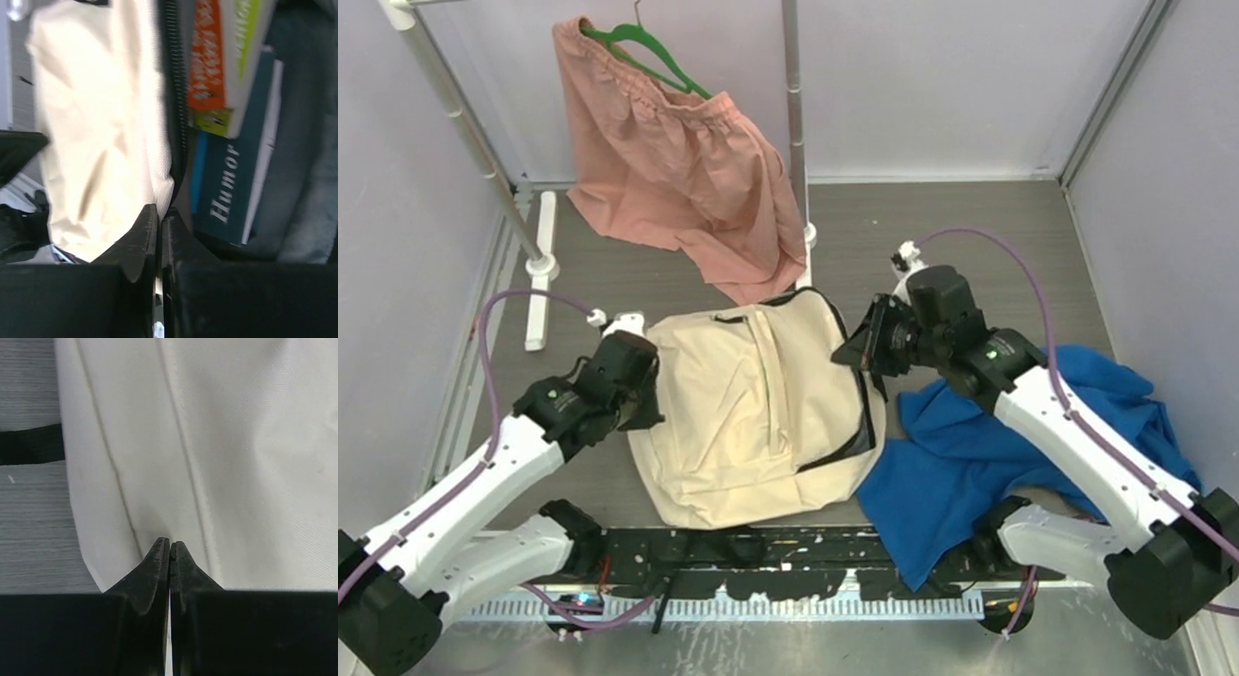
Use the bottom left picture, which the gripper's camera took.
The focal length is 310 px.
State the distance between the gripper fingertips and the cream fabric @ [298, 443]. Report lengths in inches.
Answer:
Around 4.5in to the cream fabric @ [298, 443].
